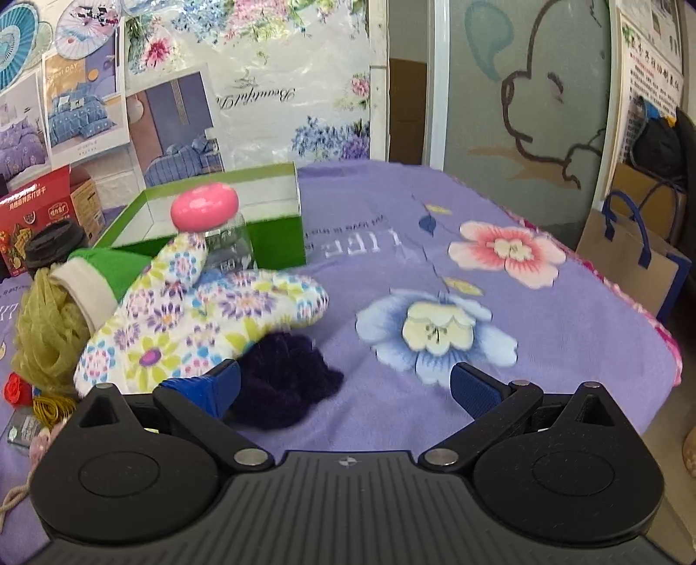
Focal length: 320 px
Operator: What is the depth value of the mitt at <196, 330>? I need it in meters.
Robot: About 0.184 meters from the camera.
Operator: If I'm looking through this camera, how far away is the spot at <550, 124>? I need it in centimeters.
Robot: Maybe 73.1 centimeters.
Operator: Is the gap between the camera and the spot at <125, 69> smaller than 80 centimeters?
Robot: Yes.
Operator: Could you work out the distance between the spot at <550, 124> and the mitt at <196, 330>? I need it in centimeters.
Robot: Around 100.6 centimeters.
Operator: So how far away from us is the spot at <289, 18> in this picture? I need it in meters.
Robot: 0.440 meters, roughly.
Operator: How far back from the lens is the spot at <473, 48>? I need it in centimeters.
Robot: It's 56.1 centimeters away.
